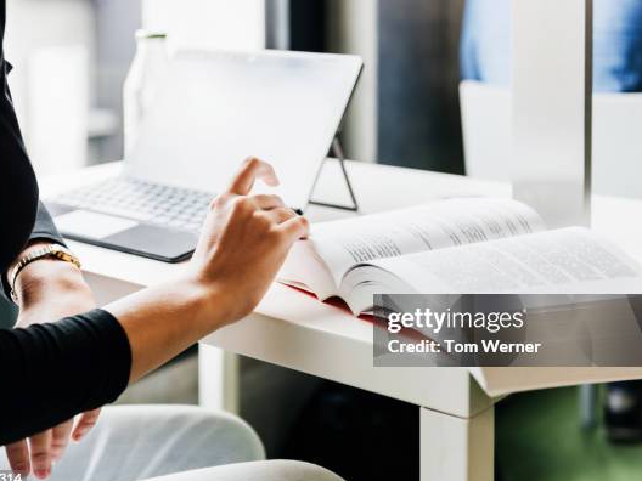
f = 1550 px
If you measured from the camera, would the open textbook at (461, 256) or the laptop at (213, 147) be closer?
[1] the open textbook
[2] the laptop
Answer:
1
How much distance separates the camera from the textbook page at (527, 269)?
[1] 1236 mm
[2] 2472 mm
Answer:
1
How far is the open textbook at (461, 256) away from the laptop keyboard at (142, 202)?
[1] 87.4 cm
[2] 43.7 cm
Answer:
2
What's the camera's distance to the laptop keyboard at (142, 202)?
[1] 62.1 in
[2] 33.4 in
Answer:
1
